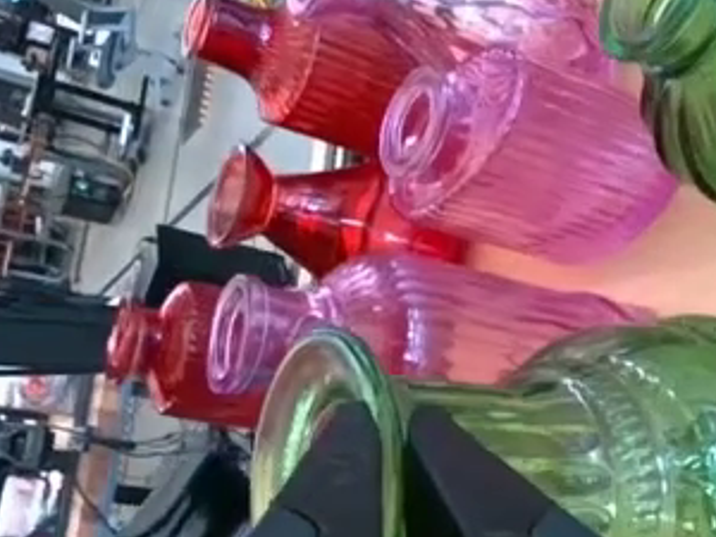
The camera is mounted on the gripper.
Q: Give your best guess for how wide the pink vase at pixel x=519, y=161 is. I need it in cm. Leave out the unit.
A: 5.6
Q: how long is the pink vase at pixel x=519, y=161 actually, not in the image
I need it in cm. Leave out the unit.
A: 9.2
Q: Now determine: the ribbed red vase at pixel x=323, y=70 or the pink vase at pixel x=519, y=161, which is farther from the camera?
A: ribbed red vase
